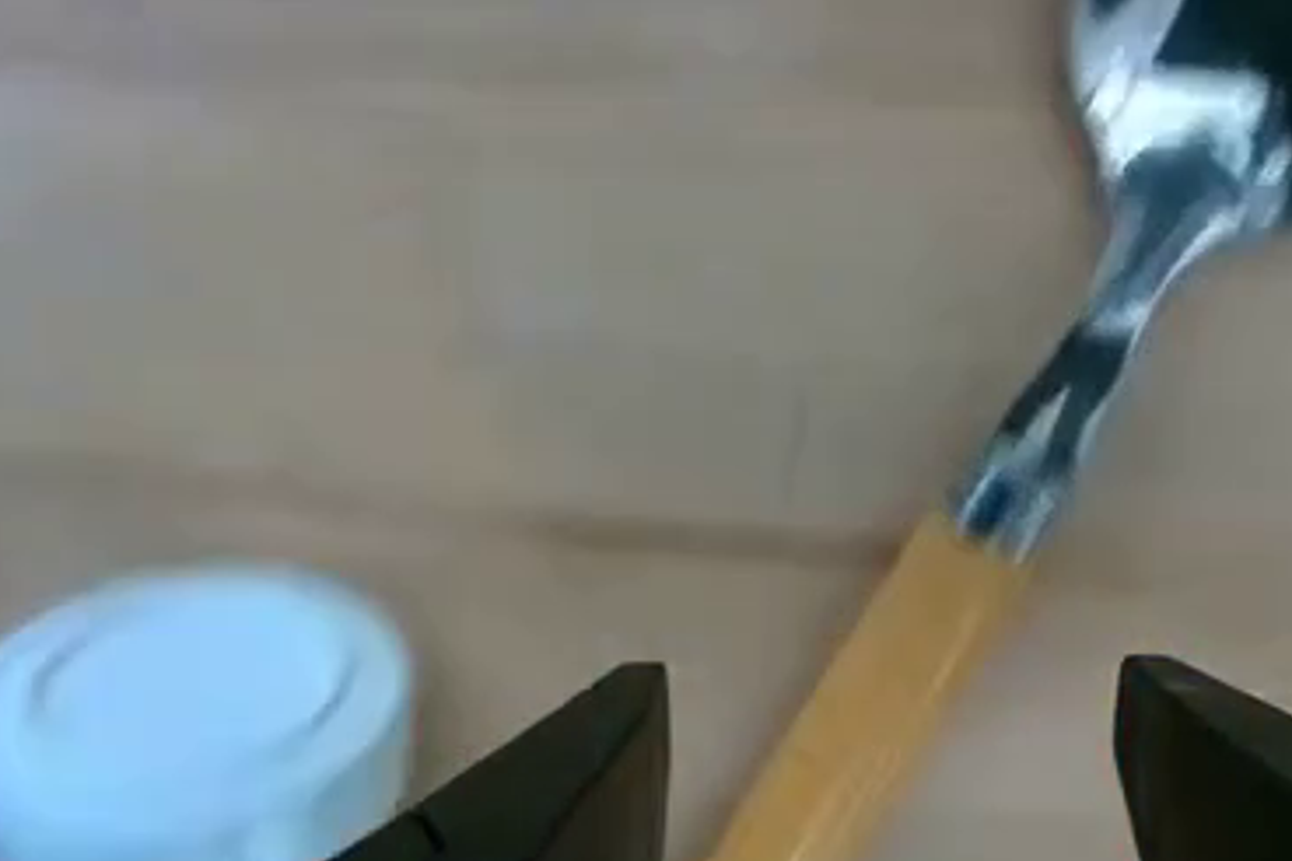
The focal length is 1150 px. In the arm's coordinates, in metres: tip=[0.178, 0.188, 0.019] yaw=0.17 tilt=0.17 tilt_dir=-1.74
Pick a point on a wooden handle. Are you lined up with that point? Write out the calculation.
Wooden handle: at (842, 764)
Going straight down, the gripper lands at: (916, 552)
Gap right in the picture ≈ -0.008 m
Gap up in the picture ≈ -0.029 m
Picture right, in the arm's axes = (cos(yaw), sin(yaw)) = (cos(0.17), sin(0.17)) = (0.986, 0.169)
Picture up, in the arm's axes = (-sin(yaw), cos(yaw)) = (-0.169, 0.986)
Move = gap right × picture right + gap up × picture up = -0.008 × (0.986, 0.169) + (-0.029) × (-0.169, 0.986) = (-0.003, -0.030) m
Target = tip + move = (0.178, 0.188) + (-0.003, -0.030) = (0.175, 0.158) m
Distance to move = √((-0.003)² + (-0.030)²) = 0.030 m
Lined up (within 0.02 m)? 0.030 ≥ 0.02, so no
